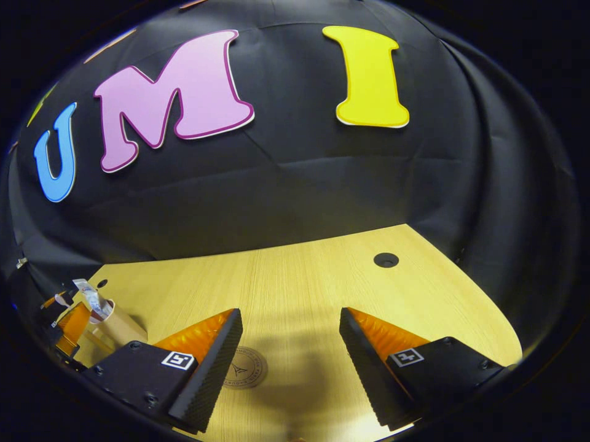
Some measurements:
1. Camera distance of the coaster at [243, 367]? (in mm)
Depth: 188 mm.
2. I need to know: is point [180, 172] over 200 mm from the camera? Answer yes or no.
Yes.
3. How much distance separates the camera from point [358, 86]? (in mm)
283 mm, roughly.
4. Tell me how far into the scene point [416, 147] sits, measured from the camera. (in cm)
It's 36.5 cm away.
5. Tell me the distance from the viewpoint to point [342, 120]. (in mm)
I'd say 328 mm.
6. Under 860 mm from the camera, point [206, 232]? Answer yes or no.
Yes.
